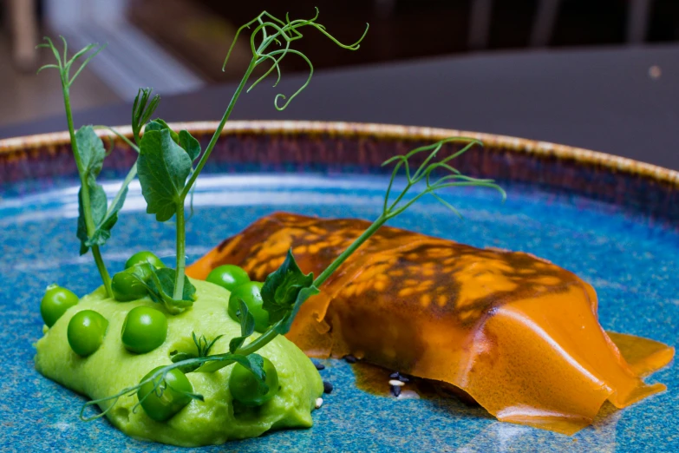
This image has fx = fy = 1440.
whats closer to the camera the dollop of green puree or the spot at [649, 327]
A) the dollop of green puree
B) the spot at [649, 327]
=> A
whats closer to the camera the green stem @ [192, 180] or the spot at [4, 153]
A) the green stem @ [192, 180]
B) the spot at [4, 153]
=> A
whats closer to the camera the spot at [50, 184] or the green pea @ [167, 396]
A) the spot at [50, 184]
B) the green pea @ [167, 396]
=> B
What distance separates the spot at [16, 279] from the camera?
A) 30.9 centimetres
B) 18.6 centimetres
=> A
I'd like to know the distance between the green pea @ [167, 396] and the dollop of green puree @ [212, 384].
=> 0.9 centimetres
